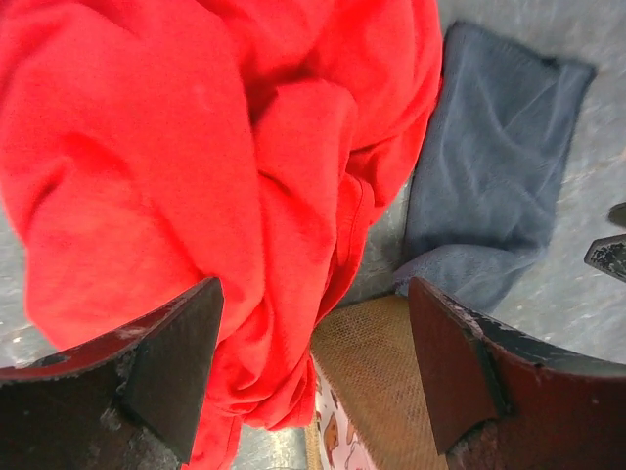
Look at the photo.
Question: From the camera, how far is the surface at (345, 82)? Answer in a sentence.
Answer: That's 8.6 in.

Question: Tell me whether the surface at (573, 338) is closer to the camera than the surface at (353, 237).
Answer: nope

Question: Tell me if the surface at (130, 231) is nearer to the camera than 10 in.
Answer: yep

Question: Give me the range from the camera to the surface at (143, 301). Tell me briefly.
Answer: Approximately 8.2 in.

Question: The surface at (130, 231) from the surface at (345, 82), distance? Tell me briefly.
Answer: 5.6 in or so.

